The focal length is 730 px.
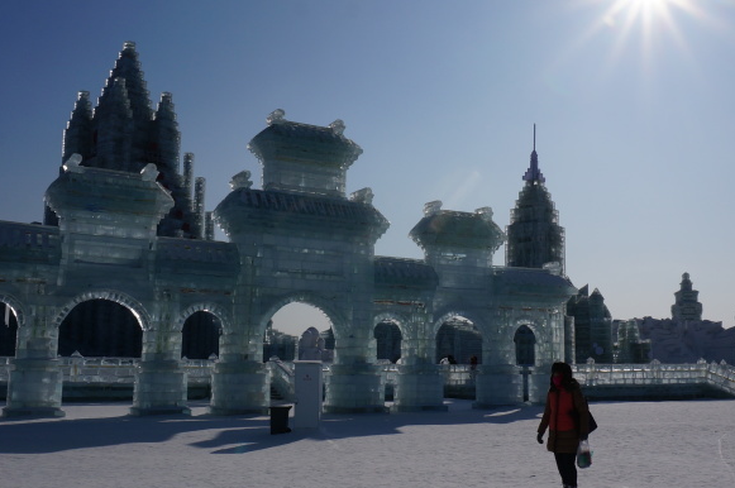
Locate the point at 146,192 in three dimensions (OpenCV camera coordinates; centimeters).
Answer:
(-639, -149, 2183)

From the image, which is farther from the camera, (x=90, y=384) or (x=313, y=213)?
(x=90, y=384)

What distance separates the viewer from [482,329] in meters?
26.5

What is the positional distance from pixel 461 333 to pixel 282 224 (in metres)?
45.8

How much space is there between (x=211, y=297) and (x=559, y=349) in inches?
526

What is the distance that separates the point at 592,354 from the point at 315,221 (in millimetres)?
48241

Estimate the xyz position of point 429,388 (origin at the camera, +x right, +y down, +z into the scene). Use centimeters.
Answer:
(209, 483, 2441)

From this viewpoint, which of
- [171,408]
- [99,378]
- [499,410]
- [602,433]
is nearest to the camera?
[602,433]

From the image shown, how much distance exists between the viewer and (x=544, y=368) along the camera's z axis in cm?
2728

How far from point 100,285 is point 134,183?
3031 millimetres

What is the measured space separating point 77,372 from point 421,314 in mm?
13942

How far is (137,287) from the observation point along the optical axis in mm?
21451

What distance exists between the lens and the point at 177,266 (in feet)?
71.0

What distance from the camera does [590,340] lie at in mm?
65123

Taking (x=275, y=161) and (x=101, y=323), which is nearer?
(x=275, y=161)

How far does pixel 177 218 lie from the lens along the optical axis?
52.6 metres

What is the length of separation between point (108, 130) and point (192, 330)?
14.0 m

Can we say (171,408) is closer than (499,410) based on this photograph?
Yes

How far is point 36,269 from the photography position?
20.7 m

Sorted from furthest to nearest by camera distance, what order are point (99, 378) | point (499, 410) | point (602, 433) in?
point (99, 378) → point (499, 410) → point (602, 433)

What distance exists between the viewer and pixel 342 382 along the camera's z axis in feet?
75.4

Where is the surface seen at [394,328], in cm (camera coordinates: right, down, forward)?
(236, 726, 6335)

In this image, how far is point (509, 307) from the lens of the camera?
26.7 metres
